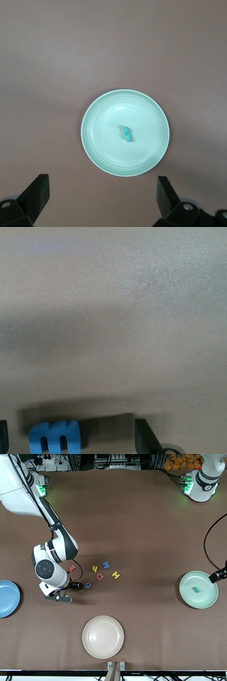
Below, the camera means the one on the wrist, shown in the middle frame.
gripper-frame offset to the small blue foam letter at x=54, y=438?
0.4 inches left, 0.2 inches down, 0.6 inches back
